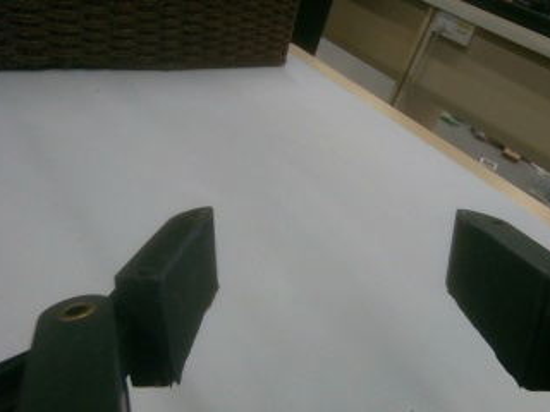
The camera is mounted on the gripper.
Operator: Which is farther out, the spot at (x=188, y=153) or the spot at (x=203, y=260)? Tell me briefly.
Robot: The spot at (x=188, y=153) is more distant.
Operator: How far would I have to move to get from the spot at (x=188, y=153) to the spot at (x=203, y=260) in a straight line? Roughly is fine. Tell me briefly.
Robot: Best guess: 24 cm.
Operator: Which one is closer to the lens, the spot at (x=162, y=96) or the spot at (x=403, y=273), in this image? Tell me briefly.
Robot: It's the spot at (x=403, y=273).
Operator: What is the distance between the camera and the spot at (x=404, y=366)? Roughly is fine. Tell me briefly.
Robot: 21 cm.
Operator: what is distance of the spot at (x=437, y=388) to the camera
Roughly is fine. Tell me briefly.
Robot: I'd say 20 cm.
